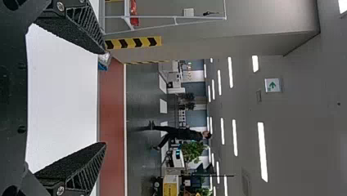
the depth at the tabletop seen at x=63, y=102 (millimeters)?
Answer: 457
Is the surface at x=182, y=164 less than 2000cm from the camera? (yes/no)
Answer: Yes
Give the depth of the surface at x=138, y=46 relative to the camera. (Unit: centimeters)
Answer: 230.7
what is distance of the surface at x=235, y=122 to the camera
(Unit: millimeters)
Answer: 6223
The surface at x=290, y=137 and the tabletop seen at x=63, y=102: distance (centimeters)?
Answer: 321.9
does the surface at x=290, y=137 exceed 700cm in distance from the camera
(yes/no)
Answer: No
